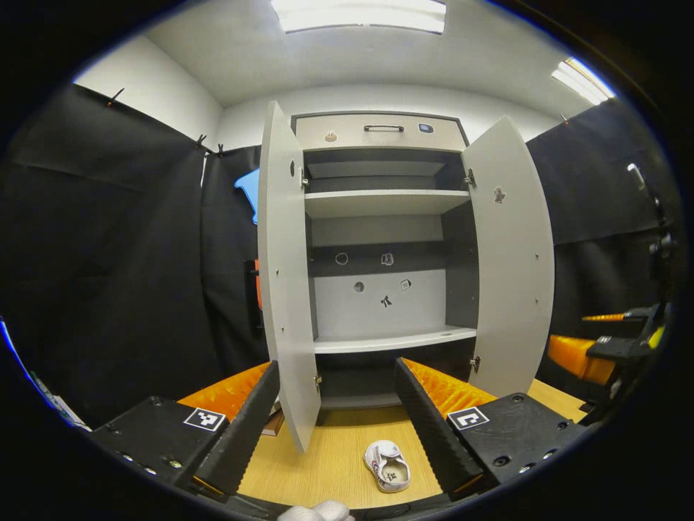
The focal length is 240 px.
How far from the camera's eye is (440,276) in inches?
29.52

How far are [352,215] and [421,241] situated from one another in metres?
0.255

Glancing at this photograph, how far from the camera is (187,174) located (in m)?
0.862

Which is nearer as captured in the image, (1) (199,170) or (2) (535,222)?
(2) (535,222)

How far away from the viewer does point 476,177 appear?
54.0 cm

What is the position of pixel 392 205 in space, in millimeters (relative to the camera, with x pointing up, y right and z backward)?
(182, 132, -651)

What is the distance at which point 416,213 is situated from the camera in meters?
0.750

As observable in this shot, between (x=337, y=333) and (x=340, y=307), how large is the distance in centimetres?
9.9

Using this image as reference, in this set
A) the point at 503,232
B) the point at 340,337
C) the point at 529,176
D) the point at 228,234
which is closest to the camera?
the point at 529,176

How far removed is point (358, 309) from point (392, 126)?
2.044 feet

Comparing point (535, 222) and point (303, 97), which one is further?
point (303, 97)

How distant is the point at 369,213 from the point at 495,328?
1.777ft

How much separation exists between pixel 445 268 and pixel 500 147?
1.616 feet

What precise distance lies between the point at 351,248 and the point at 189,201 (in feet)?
2.729

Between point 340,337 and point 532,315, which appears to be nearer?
point 532,315

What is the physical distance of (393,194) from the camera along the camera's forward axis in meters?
0.550

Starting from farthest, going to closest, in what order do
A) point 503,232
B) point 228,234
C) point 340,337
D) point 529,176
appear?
point 228,234 > point 340,337 > point 503,232 > point 529,176

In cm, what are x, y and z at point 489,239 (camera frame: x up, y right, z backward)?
(6.4, 37.9, -53.3)

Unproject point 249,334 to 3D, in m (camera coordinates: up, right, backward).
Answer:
(-0.388, -0.453, -0.953)

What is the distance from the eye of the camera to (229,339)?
942 mm

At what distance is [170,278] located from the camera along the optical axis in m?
0.763

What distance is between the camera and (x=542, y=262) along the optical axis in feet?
1.135

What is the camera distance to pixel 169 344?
0.684 metres
